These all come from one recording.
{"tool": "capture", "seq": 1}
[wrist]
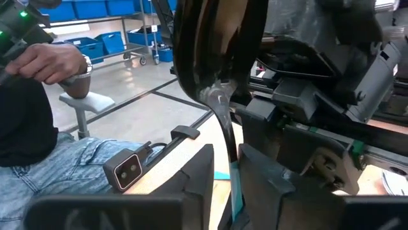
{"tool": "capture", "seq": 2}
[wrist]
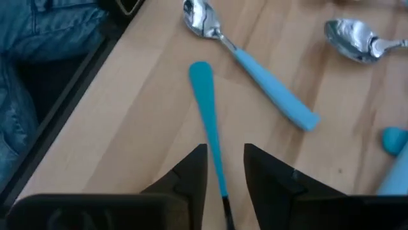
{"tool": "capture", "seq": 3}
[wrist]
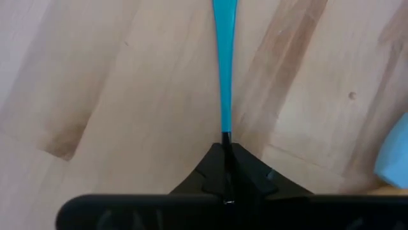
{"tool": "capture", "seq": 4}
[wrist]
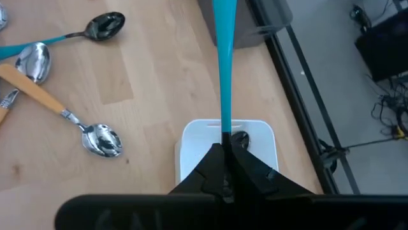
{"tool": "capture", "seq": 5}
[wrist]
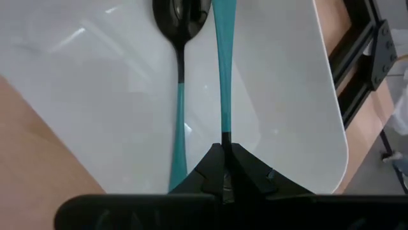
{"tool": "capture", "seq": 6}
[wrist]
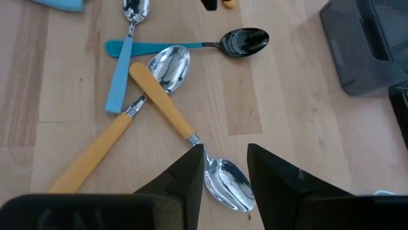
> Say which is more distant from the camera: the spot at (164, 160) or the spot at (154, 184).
the spot at (164, 160)
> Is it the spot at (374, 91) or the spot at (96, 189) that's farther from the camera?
the spot at (374, 91)
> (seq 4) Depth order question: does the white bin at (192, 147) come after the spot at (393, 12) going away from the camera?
no
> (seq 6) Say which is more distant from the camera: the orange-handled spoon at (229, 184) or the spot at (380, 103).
the spot at (380, 103)
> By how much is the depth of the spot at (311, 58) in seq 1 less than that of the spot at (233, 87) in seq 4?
29.6 cm
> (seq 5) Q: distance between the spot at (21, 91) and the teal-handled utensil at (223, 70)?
around 12.0 cm
